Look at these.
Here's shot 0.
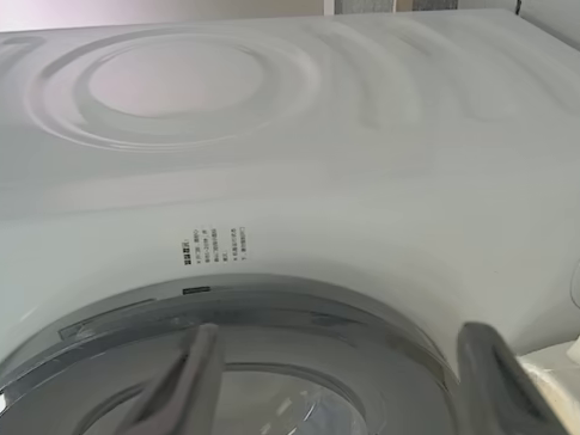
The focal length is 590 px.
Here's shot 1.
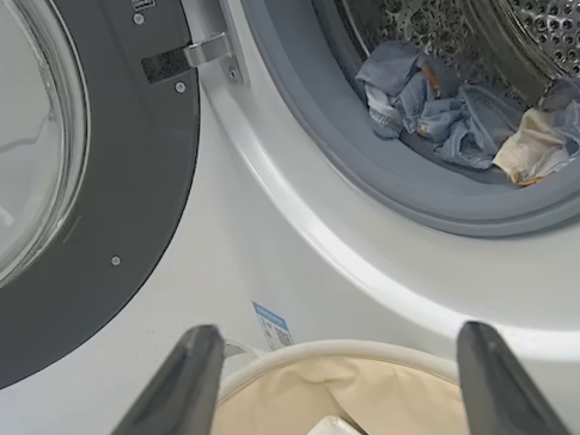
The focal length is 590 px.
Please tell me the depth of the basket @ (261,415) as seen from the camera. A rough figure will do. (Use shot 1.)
482 mm

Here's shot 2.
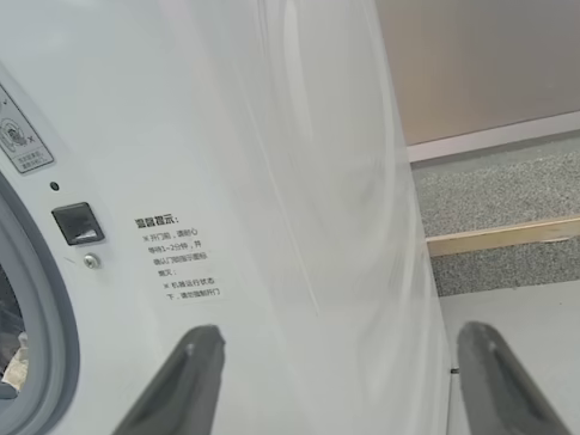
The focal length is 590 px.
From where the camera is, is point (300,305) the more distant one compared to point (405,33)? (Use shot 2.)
no

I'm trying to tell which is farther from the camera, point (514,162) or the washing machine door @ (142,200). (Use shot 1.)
the washing machine door @ (142,200)

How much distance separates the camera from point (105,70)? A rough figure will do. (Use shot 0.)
619 mm

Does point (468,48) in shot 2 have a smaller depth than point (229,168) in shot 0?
no

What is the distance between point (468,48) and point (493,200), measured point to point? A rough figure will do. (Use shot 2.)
305 mm

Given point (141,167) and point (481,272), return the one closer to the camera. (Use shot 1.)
point (481,272)

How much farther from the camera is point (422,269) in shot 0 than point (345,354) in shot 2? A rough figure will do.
95 mm

